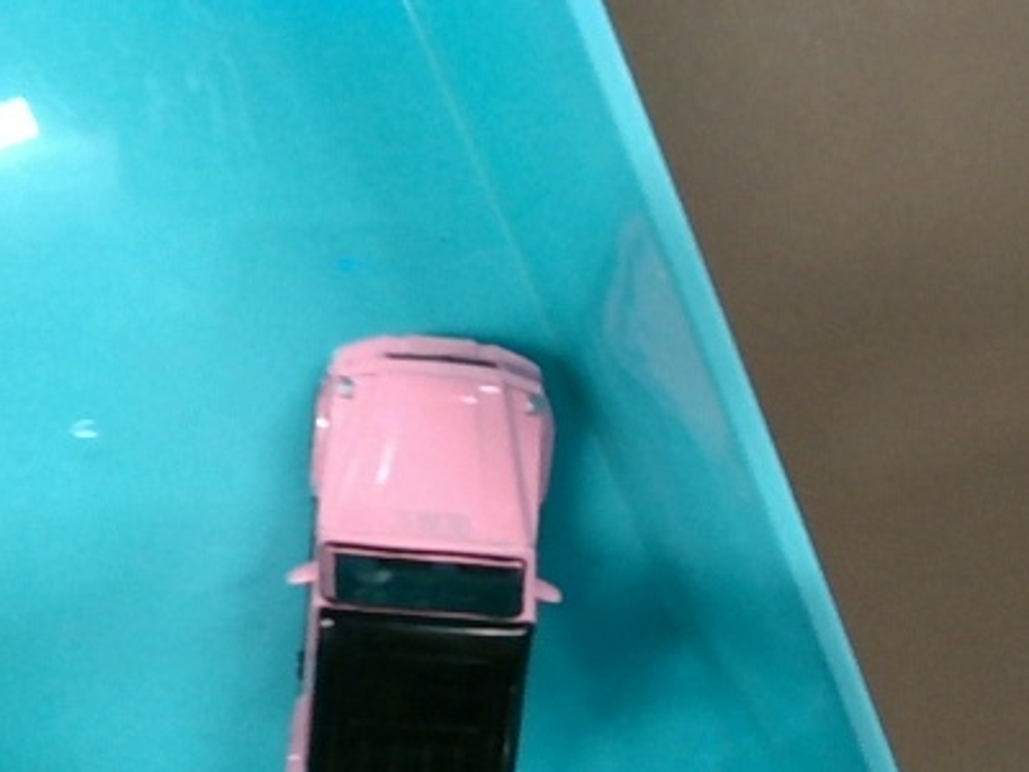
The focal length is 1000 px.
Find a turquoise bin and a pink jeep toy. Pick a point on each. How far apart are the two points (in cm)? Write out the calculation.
Turquoise bin: at (14, 153), depth: about 22.3 cm
Pink jeep toy: at (433, 423), depth: about 20.7 cm
Difference in the image plane: about 11.2 cm
Depth difference = 22.3 - 20.7 = 1.6 cm
Total distance = sqrt(difference in the image plane^2 + depth difference^2) = sqrt(11.2^2 + 1.6^2) = 11.3 cm
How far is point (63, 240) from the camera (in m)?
0.227
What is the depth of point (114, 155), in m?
0.224
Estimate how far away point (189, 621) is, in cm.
24.7
